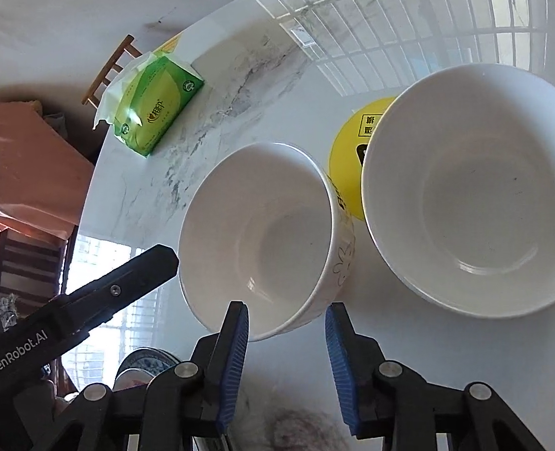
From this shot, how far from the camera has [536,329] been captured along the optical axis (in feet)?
0.37

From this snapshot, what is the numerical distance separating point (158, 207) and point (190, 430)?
1.039 feet

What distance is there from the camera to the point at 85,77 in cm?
136.9

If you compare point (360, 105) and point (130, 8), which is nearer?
point (360, 105)

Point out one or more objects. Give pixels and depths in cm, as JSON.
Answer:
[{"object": "larger plain white ceramic bowl", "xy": [485, 188], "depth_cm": 14.8}]

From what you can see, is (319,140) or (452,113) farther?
(319,140)

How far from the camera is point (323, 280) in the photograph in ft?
0.43

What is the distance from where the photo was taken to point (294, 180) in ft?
0.63

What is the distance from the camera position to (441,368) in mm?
139

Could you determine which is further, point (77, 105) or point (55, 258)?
point (55, 258)

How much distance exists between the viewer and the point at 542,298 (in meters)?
0.08

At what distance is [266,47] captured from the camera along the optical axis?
1.013 feet

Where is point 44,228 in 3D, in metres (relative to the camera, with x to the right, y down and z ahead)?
(-1.679, 0.010, 1.757)

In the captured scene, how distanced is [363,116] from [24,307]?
2956 mm

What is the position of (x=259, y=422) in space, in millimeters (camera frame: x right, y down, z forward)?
(-14, 146, 195)

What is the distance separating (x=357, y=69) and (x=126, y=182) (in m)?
0.36

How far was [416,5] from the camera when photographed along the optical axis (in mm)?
205

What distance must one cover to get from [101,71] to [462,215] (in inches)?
58.40
